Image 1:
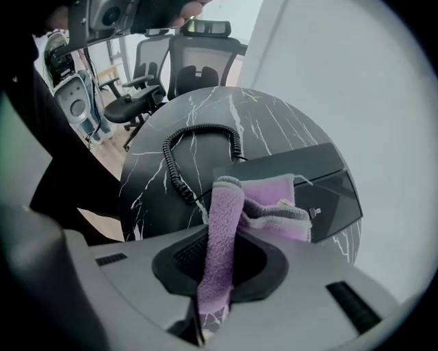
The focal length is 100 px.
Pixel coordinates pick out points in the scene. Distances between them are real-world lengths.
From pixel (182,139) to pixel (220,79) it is 77 centimetres.
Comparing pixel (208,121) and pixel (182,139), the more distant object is pixel (208,121).
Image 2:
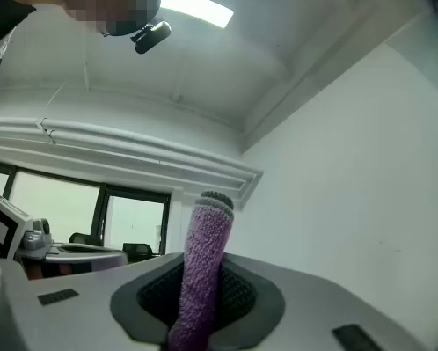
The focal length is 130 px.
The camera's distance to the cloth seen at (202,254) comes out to 8 centimetres.
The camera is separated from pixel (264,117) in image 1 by 29 centimetres.
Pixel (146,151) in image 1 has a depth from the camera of 16 centimetres.
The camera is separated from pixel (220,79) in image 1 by 61 centimetres.
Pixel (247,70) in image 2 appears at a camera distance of 161 centimetres.
